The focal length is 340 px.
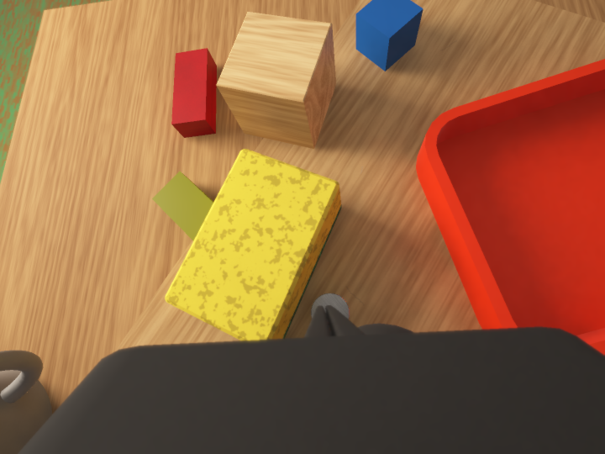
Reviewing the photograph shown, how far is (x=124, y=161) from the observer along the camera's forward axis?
10.20 inches

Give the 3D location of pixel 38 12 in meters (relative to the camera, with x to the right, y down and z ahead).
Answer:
(-1.030, -0.837, 1.315)

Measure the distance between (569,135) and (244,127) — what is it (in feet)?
0.689

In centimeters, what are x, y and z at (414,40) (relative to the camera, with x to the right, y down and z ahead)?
(8.1, -13.4, 24.3)

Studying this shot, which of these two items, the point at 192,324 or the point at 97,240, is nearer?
the point at 192,324

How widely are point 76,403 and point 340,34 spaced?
0.277 metres

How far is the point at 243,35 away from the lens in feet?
0.669

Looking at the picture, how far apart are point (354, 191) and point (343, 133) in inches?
1.75

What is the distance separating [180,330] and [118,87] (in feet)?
0.675

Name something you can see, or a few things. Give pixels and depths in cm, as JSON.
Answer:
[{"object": "block", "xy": [184, 203], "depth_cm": 21.8}, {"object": "sponge", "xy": [257, 248], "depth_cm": 18.2}]

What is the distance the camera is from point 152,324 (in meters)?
0.221

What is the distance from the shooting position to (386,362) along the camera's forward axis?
7.4cm

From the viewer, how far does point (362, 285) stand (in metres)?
0.208

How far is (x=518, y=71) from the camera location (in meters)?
0.231

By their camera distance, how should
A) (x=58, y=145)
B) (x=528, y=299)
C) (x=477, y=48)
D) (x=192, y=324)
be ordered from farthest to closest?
(x=58, y=145)
(x=477, y=48)
(x=192, y=324)
(x=528, y=299)

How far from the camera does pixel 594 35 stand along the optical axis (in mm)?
230

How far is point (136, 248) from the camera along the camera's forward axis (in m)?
0.238

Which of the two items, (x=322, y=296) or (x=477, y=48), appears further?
(x=477, y=48)
